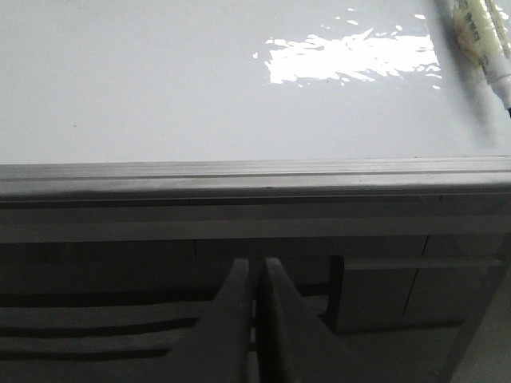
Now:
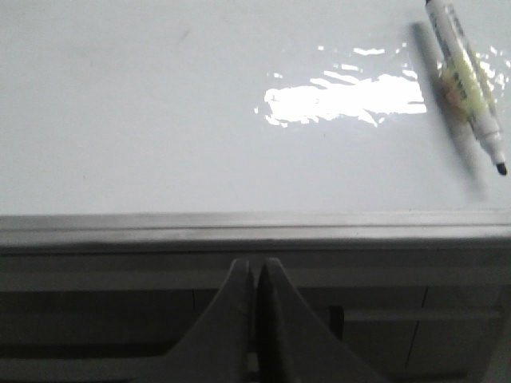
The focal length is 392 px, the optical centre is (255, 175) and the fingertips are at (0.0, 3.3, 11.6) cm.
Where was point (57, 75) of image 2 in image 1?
[41, 19]
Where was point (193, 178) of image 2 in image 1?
[189, 126]
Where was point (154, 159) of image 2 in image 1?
[147, 107]
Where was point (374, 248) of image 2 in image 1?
[377, 196]
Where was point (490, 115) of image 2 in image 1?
[504, 57]
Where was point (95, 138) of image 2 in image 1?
[84, 85]
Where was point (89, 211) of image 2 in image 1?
[81, 160]
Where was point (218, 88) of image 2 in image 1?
[214, 31]
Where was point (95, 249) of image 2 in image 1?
[90, 198]
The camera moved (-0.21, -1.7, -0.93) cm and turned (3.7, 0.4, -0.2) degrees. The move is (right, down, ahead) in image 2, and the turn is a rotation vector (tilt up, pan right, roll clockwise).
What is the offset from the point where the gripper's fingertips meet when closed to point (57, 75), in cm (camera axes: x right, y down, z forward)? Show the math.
In image 1: (41, 19)
Lens distortion: small
With the camera's turn undone = (41, 19) rotated by (-3.7, -0.4, 0.2) degrees = (43, 46)
Shift in y = 46 - 75 = -29 px
Pixels from centre = 46 - 175 = -129 px
Depth = (focal length * move down - pixels from centre * move ahead) / shift = (392 * (-1.7) - (-129) * (-0.93)) / (-29) = (-666.4 - 119.97) / (-29) = -786.37 / (-29) = 27.1 cm
Right of the camera = (x - centre x) * depth / focal length = (57 - 255) * 27.1 / 392 = -13.7 cm
Down from the camera = (y - centre y) * depth / focal length = (75 - 175) * 27.1 / 392 = -6.9 cm
From the fingertips = (right, down, depth) - fingertips = (-13.7, -6.9, 27.1) - (0.0, 3.3, 11.6) = (-13.7, -10.2, 15.5) cm
If I closed now, would that point be between the fingertips? no
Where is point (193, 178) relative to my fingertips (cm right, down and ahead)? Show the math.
In image 1: (189, 126)
Lens distortion: small
With the camera's turn undone = (189, 126) rotated by (-3.7, -0.4, 0.2) degrees = (187, 151)
Shift in y = 151 - 178 = -27 px
Pixels from centre = 151 - 175 = -24 px
Depth = (focal length * move down - pixels from centre * move ahead) / shift = (392 * (-1.7) - (-24) * (-0.93)) / (-27) = (-666.4 - 22.32) / (-27) = -688.72 / (-27) = 25.5 cm
Right of the camera = (x - centre x) * depth / focal length = (193 - 255) * 25.5 / 392 = -4.0 cm
Down from the camera = (y - centre y) * depth / focal length = (178 - 175) * 25.5 / 392 = 0.2 cm
From the fingertips = (right, down, depth) - fingertips = (-4.0, 0.2, 25.5) - (0.0, 3.3, 11.6) = (-4.0, -3.1, 13.9) cm
If I closed now, would that point be between the fingertips? no
